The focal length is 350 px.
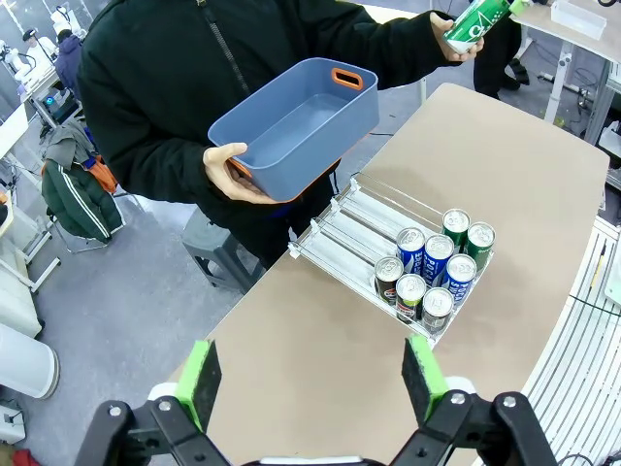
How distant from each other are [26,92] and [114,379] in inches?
109.71

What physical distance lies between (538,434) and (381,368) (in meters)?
0.592

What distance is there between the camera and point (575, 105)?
6.498ft

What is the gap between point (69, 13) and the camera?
3.225 meters

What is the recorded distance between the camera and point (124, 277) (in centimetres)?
202.3

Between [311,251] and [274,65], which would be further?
[311,251]

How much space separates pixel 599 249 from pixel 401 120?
1.689 meters

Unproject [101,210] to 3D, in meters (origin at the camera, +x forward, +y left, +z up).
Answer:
(2.006, 1.381, 0.164)

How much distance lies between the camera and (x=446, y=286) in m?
0.584

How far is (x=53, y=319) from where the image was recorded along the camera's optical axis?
195.8 cm

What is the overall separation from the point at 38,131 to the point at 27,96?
2.157 m

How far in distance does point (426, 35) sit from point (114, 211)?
2225 mm

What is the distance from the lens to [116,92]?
1.834ft

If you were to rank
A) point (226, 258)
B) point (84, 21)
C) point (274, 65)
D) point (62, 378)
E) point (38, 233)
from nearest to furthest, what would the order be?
1. point (274, 65)
2. point (226, 258)
3. point (62, 378)
4. point (38, 233)
5. point (84, 21)

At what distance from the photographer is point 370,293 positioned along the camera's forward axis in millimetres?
702

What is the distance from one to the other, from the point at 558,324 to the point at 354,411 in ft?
1.767

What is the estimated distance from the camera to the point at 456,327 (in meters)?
0.631

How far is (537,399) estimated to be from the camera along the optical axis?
0.610 meters

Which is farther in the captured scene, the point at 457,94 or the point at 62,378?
the point at 62,378

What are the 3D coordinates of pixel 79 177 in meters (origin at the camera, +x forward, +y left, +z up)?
(1.770, 1.409, 0.352)

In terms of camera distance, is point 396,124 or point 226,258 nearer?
point 226,258

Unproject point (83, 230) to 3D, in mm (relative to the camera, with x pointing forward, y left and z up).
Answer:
(1928, 1473, 30)

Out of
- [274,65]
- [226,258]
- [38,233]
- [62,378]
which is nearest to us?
[274,65]
